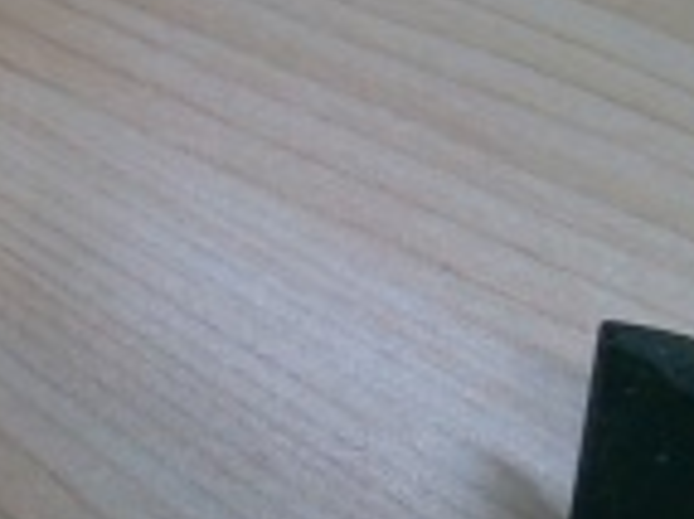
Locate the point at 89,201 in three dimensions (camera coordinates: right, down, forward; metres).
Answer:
(-0.029, -0.007, 0.119)

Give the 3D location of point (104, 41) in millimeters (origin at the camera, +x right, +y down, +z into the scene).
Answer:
(-31, -28, 132)

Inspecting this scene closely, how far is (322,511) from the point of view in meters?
0.105

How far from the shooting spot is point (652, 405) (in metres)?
0.087

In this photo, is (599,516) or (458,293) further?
(458,293)

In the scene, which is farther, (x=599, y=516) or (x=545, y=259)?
(x=545, y=259)

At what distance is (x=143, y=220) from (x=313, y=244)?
1.9 centimetres

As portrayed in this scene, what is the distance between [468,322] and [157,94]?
1.79 inches

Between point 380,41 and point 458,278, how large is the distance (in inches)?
1.39

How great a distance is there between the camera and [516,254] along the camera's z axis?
0.127 meters

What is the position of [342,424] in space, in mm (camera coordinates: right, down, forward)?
(-1, 17, 111)

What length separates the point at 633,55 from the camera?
0.147m

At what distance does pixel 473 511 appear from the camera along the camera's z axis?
10.9cm

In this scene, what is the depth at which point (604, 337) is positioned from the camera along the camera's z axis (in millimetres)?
94

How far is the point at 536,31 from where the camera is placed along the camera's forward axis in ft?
0.479

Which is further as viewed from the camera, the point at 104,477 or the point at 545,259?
the point at 545,259

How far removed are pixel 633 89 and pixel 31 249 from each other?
0.077 meters

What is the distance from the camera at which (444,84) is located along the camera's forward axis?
0.453ft

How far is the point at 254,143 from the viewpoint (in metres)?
0.128

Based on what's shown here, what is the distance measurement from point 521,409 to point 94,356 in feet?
0.146

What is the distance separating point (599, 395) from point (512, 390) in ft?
0.080
